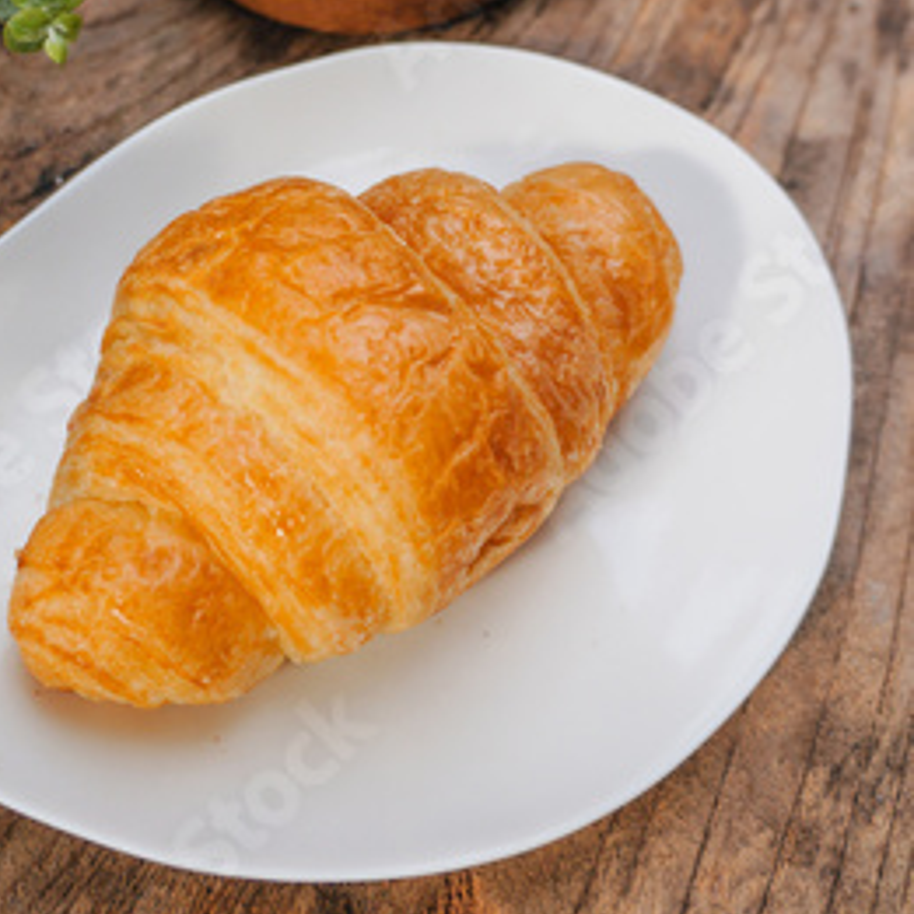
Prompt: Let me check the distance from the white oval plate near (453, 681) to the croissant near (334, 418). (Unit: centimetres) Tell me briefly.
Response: Close to 5.5 cm.

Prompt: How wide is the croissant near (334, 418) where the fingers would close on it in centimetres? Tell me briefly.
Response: Around 8.3 cm, I'd say.

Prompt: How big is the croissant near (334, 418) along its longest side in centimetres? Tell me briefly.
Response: Roughly 13.8 cm at its longest.

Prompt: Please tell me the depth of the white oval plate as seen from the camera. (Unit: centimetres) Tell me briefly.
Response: 35.3 cm, roughly.

